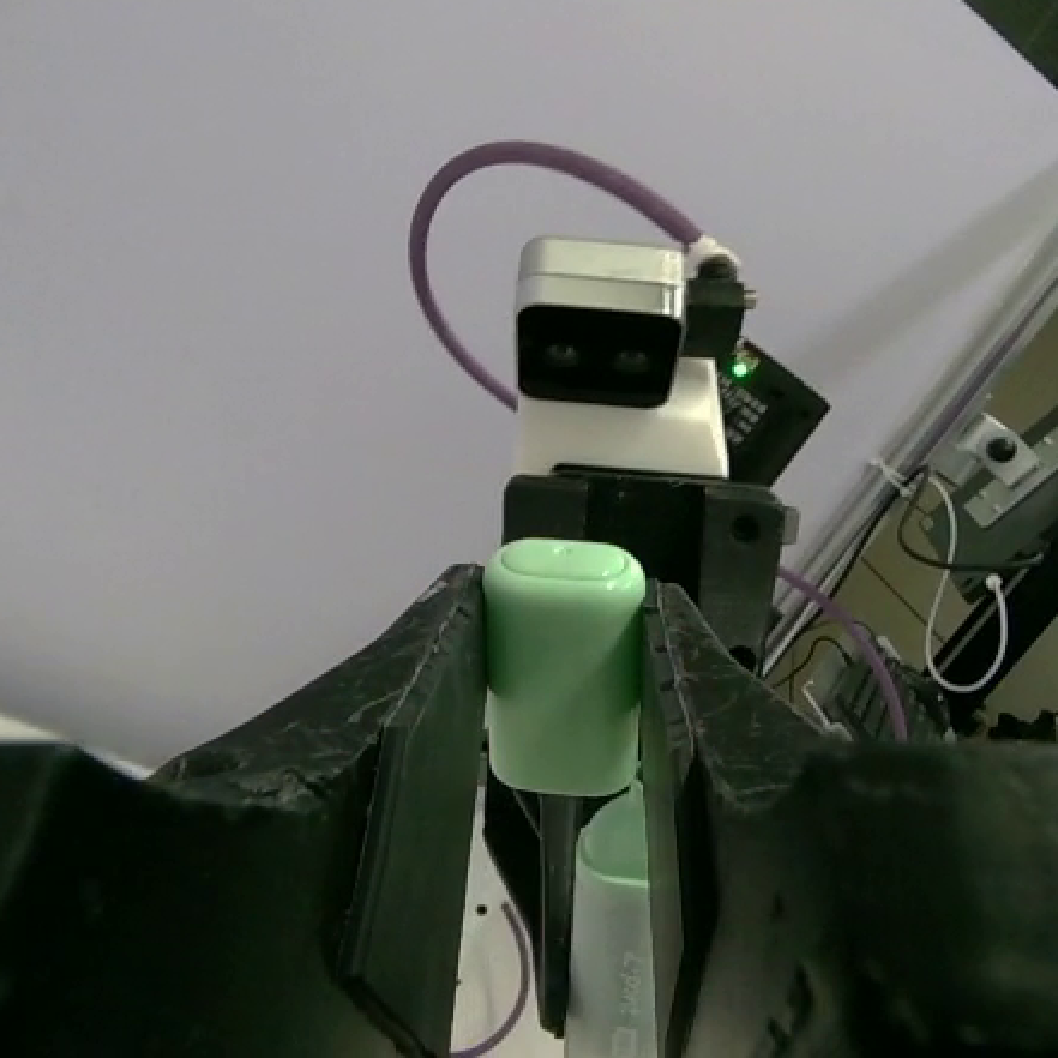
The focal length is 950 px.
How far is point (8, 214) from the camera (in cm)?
65.0
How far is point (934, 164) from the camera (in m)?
0.753
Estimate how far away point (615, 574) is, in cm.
13.5
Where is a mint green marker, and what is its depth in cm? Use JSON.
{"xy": [562, 600], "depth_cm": 13.4}
